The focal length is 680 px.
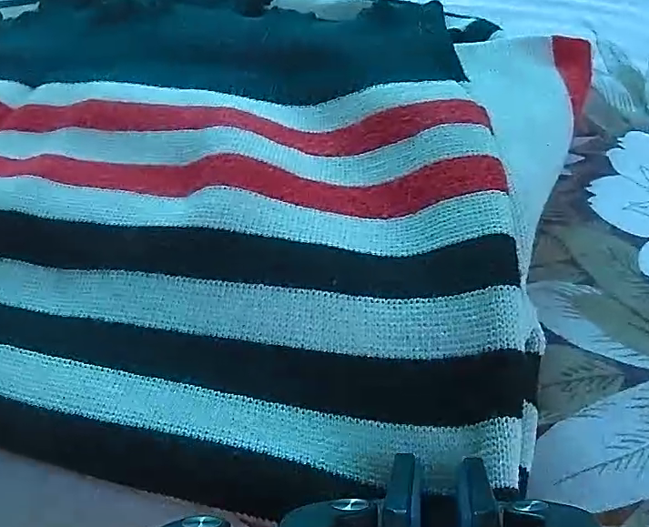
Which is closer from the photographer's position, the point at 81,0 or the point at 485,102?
the point at 485,102

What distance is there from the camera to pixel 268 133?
0.24m

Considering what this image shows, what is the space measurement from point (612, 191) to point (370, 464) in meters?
0.15

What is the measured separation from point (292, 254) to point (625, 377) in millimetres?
105

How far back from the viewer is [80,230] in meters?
0.21

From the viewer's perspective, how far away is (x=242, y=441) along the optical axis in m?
0.17

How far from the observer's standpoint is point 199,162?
22.8 cm

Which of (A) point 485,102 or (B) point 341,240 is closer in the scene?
(B) point 341,240

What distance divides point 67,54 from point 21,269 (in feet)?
0.50

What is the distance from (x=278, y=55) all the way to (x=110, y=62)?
0.08 m

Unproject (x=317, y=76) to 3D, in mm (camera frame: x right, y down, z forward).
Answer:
(-5, -78, 279)

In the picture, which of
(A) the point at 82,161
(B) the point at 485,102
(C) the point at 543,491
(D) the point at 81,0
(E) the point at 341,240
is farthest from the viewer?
(D) the point at 81,0

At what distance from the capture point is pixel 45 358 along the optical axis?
0.605 feet

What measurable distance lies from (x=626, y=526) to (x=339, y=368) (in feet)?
0.28

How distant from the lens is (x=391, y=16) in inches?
12.68

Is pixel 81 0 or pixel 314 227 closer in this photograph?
pixel 314 227

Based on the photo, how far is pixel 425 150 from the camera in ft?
0.74

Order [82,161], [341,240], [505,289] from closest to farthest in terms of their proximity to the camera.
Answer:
[505,289]
[341,240]
[82,161]

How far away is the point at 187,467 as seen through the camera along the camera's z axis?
0.532 ft

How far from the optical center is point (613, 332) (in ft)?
0.64

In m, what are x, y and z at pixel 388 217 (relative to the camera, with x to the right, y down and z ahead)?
(0.019, -0.014, 0.209)

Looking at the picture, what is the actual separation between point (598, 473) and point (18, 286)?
0.18 meters

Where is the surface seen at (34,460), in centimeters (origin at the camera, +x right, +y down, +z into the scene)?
(-8.1, 5.1, 16.9)
